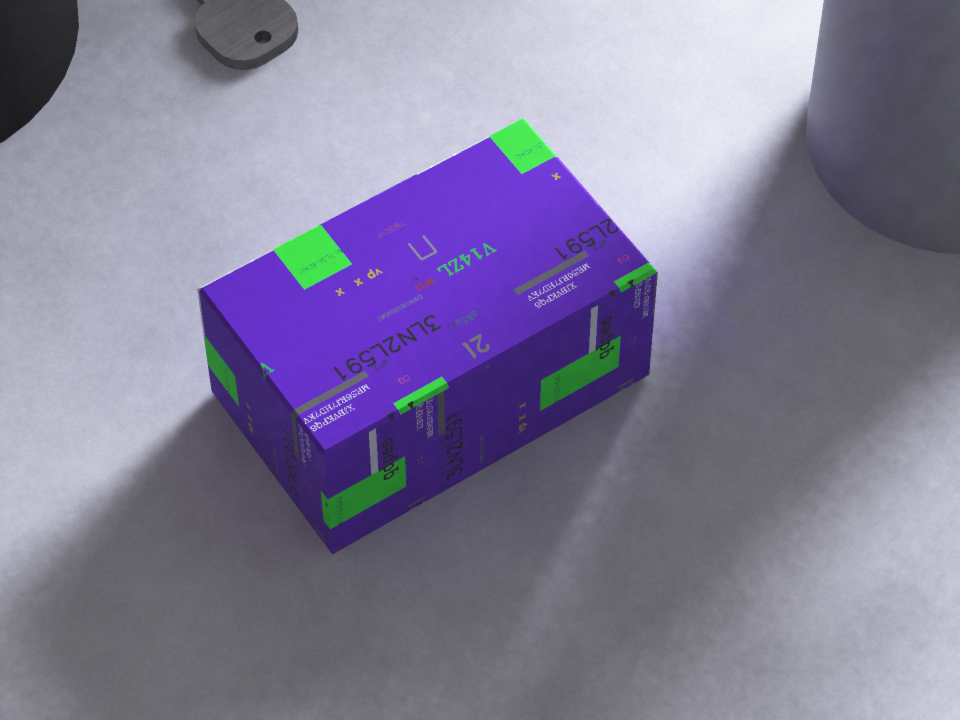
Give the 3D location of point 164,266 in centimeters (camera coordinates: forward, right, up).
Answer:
(63.9, -7.0, 2.1)

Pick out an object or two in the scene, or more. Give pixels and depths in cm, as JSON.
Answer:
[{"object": "box", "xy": [428, 332], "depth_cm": 58.1}]

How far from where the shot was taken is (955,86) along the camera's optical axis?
0.595 meters

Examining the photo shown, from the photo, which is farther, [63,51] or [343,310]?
[63,51]

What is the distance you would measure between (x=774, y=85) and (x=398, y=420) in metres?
0.149

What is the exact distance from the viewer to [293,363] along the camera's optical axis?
1.894 ft

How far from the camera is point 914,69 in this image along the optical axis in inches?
23.49

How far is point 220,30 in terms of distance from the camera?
67.4 cm

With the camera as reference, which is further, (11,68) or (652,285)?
(11,68)

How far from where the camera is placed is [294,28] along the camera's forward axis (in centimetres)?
67.4

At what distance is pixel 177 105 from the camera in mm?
665

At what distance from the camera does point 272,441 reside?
1.951 feet

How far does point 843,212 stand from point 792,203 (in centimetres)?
1.2

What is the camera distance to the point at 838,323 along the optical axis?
24.82 inches

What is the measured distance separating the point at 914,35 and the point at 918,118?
0.024 metres

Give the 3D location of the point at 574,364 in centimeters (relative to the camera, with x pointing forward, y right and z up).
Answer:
(59.9, 2.0, -0.1)

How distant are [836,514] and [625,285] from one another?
67mm
